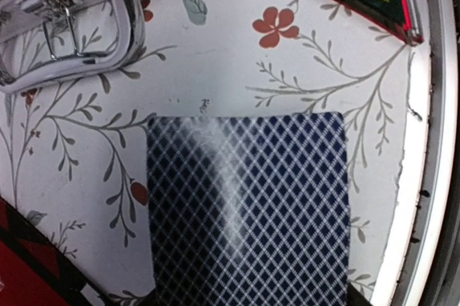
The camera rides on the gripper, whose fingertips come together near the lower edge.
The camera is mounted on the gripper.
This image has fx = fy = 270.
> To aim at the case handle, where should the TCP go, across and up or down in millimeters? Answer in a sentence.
Move 78 mm left and 82 mm up to align with the case handle.
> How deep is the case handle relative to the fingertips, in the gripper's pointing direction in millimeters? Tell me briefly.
Estimated 44 mm.
